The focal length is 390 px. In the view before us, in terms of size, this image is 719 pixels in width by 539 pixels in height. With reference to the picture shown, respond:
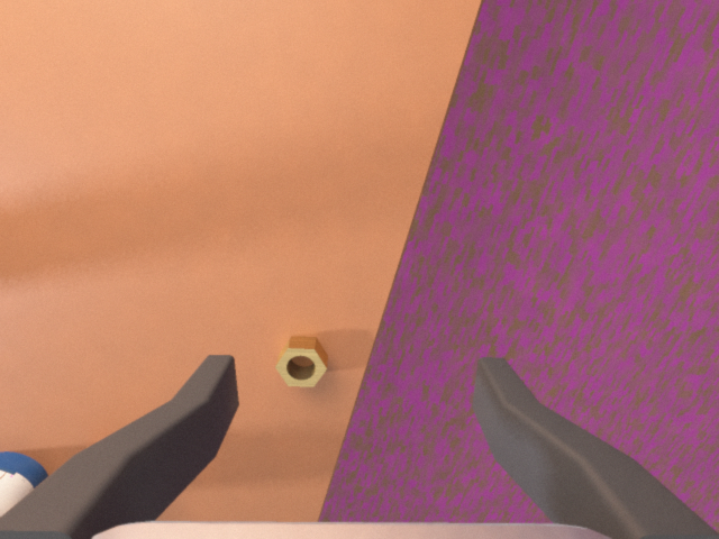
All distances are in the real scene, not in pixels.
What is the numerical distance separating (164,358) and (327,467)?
16.3 cm

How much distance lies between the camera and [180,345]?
0.289 metres

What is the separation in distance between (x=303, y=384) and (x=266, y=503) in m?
0.149

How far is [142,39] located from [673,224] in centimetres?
124.1

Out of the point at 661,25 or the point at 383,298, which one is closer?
the point at 383,298

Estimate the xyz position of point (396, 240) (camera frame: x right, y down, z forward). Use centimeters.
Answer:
(2.5, -1.9, 26.3)

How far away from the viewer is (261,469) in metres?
0.334

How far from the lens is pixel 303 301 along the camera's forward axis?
278 mm

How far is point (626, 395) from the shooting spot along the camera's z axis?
121.7 centimetres

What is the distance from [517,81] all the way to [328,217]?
2.767 feet

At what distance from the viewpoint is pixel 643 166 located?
96.7 centimetres

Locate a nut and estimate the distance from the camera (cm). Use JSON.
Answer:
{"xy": [302, 372], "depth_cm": 29.1}

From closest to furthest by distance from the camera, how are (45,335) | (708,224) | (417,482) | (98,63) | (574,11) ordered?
(98,63)
(45,335)
(574,11)
(708,224)
(417,482)

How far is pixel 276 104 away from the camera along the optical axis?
232 mm

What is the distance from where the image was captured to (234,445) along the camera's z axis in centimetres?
32.4

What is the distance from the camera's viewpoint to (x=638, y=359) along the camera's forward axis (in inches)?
46.06

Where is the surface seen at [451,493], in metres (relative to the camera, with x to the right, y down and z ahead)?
(0.319, 0.781, 1.355)

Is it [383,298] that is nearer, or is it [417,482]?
[383,298]
